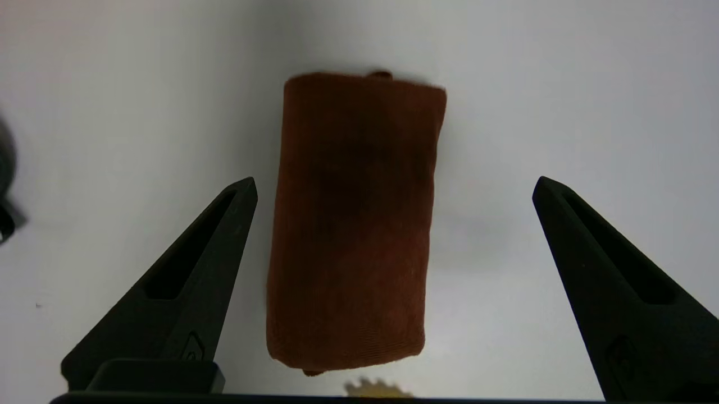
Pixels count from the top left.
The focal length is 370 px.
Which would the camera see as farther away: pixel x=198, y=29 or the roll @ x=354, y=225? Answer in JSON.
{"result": "pixel x=198, y=29"}

